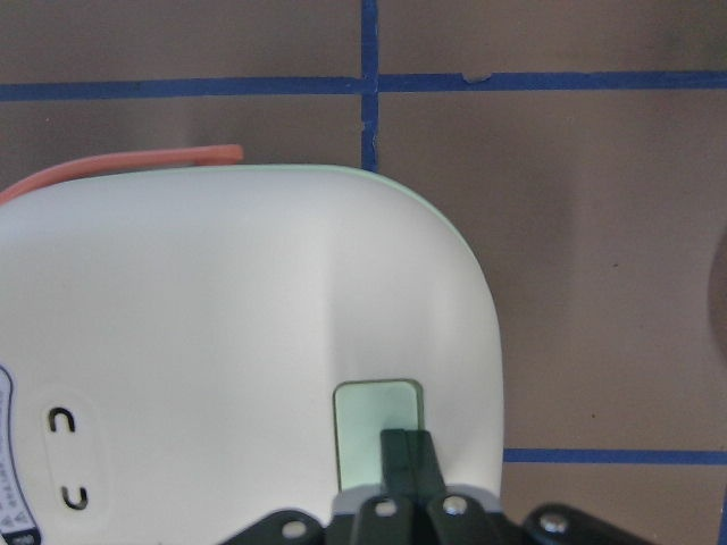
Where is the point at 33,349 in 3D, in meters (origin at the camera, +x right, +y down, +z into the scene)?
(-0.097, 0.022, 0.154)

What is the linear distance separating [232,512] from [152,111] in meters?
0.250

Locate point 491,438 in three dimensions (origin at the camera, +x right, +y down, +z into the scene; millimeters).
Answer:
(38, 50, 160)

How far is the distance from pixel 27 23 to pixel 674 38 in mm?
377

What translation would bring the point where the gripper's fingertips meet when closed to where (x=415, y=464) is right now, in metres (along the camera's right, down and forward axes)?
(0.001, -0.008, -0.025)

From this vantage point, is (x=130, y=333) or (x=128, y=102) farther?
(x=128, y=102)

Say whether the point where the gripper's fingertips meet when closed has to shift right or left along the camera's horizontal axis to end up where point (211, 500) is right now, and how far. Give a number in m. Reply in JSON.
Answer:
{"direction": "left", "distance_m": 0.058}

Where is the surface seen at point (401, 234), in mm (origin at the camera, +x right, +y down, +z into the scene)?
(10, -11, 152)

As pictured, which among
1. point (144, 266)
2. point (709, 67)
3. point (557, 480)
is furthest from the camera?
point (557, 480)

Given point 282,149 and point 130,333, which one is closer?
point 130,333

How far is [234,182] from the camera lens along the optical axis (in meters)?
0.156

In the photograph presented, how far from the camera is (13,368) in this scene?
15.5 centimetres

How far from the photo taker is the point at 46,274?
15.1cm

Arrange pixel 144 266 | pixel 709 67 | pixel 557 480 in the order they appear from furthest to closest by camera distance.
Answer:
pixel 557 480 → pixel 709 67 → pixel 144 266

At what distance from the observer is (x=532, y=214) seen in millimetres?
316

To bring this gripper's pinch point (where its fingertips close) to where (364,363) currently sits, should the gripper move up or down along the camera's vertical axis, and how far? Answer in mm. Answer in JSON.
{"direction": "up", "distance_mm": 32}

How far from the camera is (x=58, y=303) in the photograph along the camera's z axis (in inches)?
5.97

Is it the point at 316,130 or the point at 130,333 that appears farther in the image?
the point at 316,130

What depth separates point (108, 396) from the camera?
155mm

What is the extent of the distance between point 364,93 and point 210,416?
21.8 centimetres

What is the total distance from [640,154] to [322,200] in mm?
237

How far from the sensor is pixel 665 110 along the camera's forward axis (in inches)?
11.87

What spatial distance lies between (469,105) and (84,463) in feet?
0.848

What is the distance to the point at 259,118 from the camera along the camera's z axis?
0.314m

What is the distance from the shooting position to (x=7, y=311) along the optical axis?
0.153m

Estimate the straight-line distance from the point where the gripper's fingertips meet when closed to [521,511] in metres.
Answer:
0.239

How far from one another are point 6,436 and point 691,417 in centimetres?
36.7
